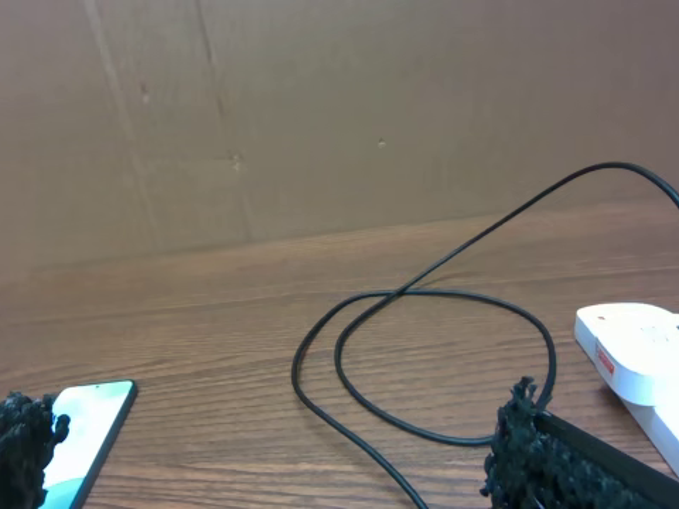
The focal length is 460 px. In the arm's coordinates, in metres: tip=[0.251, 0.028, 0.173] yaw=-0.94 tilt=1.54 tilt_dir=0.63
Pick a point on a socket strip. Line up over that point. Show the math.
Socket strip: at (664, 359)
Where the gripper would land: below the picture
Offset right in the picture ~ 0.196 m
Offset up in the picture ~ 0.134 m
Picture right, in the arm's axes = (cos(yaw), sin(yaw)) = (cos(-0.94), sin(-0.94)) = (0.590, -0.808)
Picture up, in the arm's axes = (-sin(yaw), cos(yaw)) = (0.808, 0.590)
Move = offset right * picture right + offset up * picture up = 0.196 * (0.590, -0.808) + 0.134 * (0.808, 0.590) = (0.224, -0.079) m
Goal = tip + move = (0.251, 0.028) + (0.224, -0.079) = (0.475, -0.051) m
Length of the move = sqrt(0.224**2 + (-0.079)**2) = 0.238 m
Already lined up (within 0.02 m)? 0.238 >= 0.02, so no
